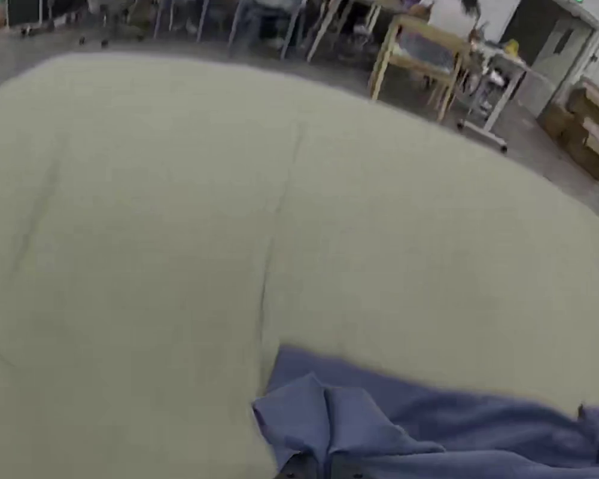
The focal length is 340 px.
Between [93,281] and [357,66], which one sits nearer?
[93,281]

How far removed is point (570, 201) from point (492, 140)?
2.072m

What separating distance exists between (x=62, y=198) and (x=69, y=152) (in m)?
0.122

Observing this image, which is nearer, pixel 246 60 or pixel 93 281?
pixel 93 281

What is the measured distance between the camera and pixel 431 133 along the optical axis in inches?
31.69

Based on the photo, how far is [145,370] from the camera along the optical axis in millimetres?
253

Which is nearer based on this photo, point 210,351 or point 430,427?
point 430,427

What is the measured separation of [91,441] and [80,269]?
0.179m

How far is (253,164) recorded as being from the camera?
1.642ft

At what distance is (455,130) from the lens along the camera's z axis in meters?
2.535

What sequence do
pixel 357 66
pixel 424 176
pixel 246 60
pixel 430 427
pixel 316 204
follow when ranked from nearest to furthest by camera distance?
pixel 430 427, pixel 316 204, pixel 424 176, pixel 246 60, pixel 357 66

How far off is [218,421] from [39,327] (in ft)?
0.644

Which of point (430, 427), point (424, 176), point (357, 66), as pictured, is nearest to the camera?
point (430, 427)

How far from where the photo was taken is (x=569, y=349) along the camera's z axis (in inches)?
14.96

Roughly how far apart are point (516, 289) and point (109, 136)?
68.3cm

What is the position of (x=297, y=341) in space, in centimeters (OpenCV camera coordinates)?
(-0.3, 9.4, 30.4)

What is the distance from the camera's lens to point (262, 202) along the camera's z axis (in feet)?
1.446

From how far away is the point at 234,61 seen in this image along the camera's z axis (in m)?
2.492

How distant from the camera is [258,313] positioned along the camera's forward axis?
317 mm

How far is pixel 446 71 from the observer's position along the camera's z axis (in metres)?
2.156

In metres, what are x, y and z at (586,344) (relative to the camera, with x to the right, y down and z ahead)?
(0.463, 0.145, 0.398)

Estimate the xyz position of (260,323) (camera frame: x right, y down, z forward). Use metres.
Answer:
(-0.038, 0.077, 0.310)

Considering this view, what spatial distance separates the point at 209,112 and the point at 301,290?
0.431 metres
